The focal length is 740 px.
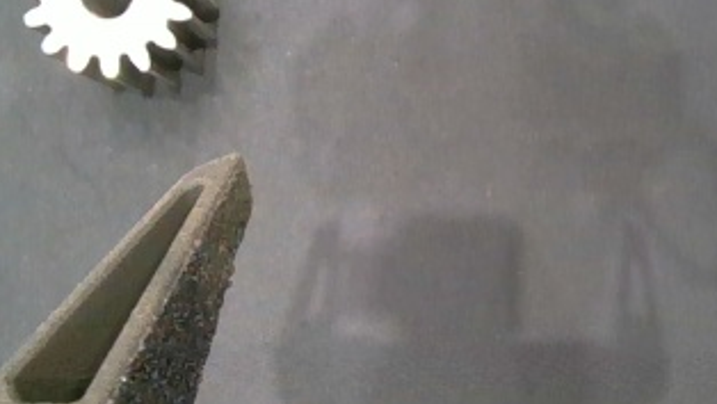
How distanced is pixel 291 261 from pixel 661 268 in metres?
0.128

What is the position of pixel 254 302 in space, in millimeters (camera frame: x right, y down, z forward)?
(-34, 34, 258)

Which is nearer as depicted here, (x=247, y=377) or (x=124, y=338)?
(x=124, y=338)

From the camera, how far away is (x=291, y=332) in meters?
0.256

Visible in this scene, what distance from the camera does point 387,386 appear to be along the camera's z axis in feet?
0.831

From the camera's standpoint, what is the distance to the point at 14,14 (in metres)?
0.267

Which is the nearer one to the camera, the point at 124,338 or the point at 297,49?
the point at 124,338

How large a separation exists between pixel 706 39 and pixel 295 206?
0.156m

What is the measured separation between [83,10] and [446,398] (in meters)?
0.168

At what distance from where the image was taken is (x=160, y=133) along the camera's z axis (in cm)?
26.2

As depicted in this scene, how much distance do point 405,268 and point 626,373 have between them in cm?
8.6

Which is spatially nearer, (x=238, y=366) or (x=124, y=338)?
(x=124, y=338)

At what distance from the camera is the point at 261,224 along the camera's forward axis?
0.259m

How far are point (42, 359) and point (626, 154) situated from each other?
21.1 centimetres

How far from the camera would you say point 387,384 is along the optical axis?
0.831ft

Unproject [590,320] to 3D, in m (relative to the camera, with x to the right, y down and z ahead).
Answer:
(0.081, 0.041, 0.249)

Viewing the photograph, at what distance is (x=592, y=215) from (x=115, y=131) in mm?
165

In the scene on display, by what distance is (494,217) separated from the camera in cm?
25.3

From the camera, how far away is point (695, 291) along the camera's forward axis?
0.247 meters

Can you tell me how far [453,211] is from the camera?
0.833ft

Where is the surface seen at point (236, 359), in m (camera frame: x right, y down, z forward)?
(-0.040, 0.053, 0.257)
